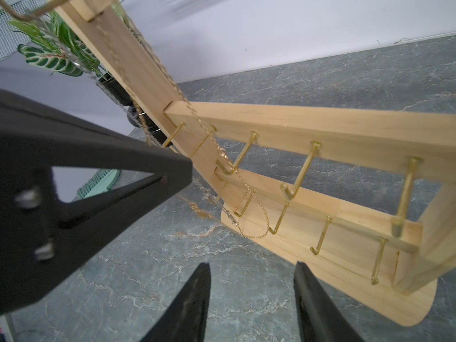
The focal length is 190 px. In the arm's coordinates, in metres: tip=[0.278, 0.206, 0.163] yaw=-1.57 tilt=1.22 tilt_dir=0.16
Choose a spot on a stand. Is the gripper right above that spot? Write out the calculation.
Stand: at (330, 124)
Where the gripper would land: (308, 313)
Error right in the image ≈ 0.053 m
Error up in the image ≈ 0.047 m
Image right, in the arm's axes = (cos(yaw), sin(yaw)) = (cos(-1.57), sin(-1.57)) = (0.001, -1.000)
Image up, in the arm's axes = (-sin(yaw), cos(yaw)) = (1.000, 0.001)
Move = error right × image right + error up × image up = 0.053 × (0.001, -1.000) + 0.047 × (1.000, 0.001) = (0.047, -0.053) m
New position = tip + move = (0.278, 0.206) + (0.047, -0.053) = (0.325, 0.153) m
Distance to move = √(0.047² + (-0.053)²) = 0.071 m
Lined up (within 0.02 m)? 0.071 ≥ 0.02, so no
